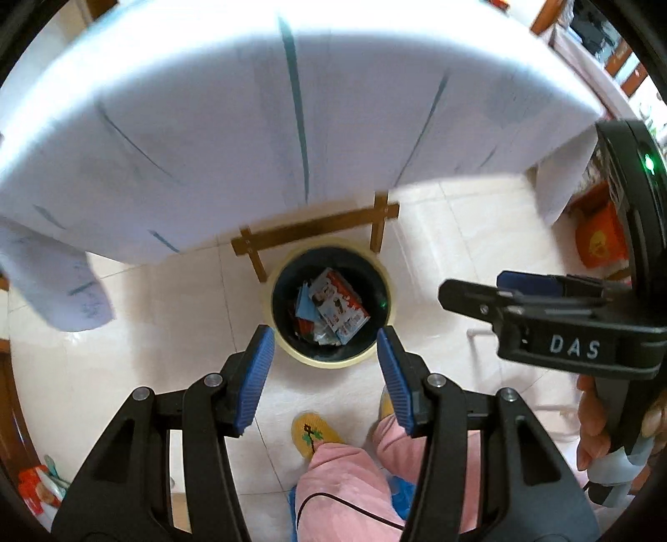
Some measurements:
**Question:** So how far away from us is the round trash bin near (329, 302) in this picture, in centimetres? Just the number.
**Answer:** 56

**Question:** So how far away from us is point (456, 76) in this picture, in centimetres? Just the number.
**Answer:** 10

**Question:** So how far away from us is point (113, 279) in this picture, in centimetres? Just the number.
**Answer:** 69

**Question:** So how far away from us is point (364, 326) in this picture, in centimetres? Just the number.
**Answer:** 58

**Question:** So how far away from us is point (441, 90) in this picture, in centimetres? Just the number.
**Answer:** 11

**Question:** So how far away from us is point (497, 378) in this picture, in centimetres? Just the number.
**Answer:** 69

